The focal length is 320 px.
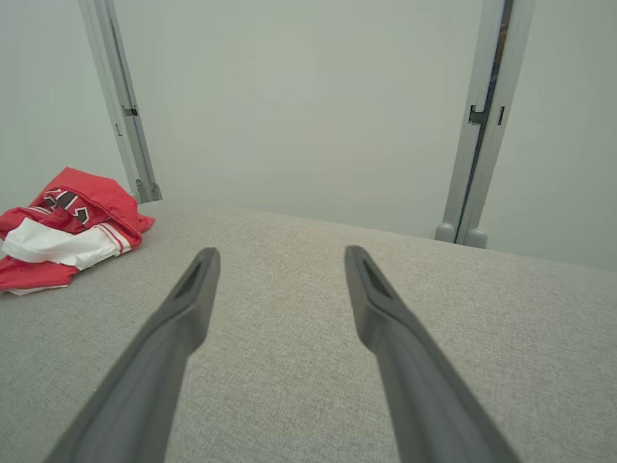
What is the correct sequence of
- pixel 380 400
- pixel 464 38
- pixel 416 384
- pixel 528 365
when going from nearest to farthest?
pixel 416 384, pixel 380 400, pixel 528 365, pixel 464 38

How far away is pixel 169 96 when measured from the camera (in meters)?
0.926

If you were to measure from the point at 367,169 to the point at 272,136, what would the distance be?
10.65 inches

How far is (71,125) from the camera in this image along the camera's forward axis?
2.533 ft

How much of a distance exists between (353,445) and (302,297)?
0.483ft

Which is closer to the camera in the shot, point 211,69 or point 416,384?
point 416,384

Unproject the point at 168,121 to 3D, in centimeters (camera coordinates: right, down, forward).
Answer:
(-45.0, -35.6, 97.1)

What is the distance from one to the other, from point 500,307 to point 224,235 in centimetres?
34.4

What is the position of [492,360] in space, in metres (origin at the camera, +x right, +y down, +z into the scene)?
(0.147, 0.103, 0.268)

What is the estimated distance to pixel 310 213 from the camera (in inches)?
36.04

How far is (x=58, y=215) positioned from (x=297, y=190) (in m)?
0.607

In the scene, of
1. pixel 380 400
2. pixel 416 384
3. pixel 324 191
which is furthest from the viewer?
pixel 324 191

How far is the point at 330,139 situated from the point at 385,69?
196 millimetres

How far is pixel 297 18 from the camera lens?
0.708 metres

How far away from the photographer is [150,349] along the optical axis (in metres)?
0.068

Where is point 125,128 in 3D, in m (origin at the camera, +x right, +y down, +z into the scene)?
(-0.603, -0.343, 0.979)

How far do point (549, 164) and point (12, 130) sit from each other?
1.160 meters

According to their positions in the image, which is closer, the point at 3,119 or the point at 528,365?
the point at 528,365

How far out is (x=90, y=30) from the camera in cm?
77.6

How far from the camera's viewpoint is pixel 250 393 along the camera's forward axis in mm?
240

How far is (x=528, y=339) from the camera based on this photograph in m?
0.290

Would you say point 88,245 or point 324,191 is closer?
point 88,245

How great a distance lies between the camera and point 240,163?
0.937 meters
